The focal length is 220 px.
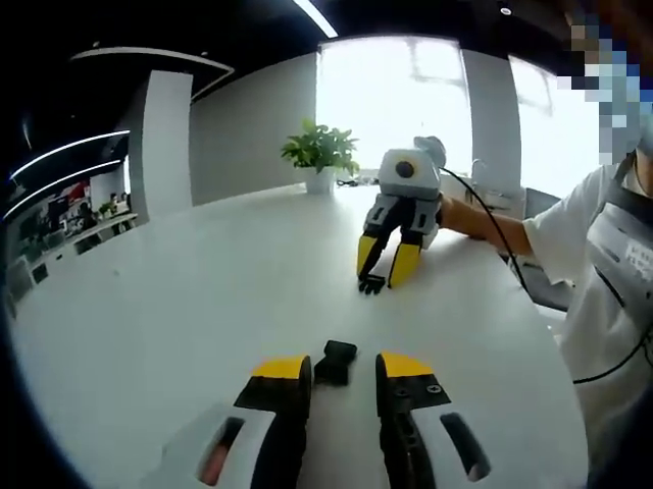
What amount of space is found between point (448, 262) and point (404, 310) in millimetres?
134

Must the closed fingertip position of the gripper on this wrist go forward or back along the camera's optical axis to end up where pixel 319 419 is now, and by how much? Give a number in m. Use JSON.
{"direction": "back", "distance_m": 0.033}

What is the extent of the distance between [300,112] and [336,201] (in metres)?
2.170

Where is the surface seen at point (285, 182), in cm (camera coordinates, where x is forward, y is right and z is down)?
(260.2, -64.7, -93.3)

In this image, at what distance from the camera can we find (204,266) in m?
0.266

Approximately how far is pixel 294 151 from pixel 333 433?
1.068 metres

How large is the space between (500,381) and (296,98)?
2.933 m

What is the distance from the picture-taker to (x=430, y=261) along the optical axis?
0.272 meters

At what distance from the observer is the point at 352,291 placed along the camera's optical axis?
0.693ft

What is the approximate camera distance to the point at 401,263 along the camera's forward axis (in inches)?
8.41

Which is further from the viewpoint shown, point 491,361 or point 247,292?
point 247,292

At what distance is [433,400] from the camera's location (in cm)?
5.9

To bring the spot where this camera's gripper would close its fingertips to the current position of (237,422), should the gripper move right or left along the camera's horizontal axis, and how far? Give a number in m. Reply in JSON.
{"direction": "left", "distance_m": 0.031}

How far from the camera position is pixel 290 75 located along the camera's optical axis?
200.1 centimetres

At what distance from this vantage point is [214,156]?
2.788 metres

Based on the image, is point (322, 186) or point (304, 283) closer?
point (304, 283)

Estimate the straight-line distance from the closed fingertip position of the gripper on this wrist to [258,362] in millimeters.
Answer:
54

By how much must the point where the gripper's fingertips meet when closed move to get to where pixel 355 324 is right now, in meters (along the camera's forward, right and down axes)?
(0.042, 0.018, 0.004)

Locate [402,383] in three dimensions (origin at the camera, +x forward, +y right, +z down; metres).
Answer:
(0.073, 0.027, 0.052)

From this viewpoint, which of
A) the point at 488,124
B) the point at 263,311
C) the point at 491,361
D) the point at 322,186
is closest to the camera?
the point at 491,361

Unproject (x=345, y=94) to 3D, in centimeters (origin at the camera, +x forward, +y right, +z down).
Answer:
(203.8, 11.2, -191.7)

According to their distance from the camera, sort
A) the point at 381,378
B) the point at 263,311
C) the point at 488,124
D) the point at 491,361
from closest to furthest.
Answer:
the point at 381,378, the point at 491,361, the point at 263,311, the point at 488,124

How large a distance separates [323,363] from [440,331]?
0.316 feet

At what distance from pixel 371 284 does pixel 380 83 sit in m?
2.642

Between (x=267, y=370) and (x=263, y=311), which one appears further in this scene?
(x=263, y=311)

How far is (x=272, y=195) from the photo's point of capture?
3.300 feet

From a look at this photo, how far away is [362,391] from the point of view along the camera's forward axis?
0.109 m
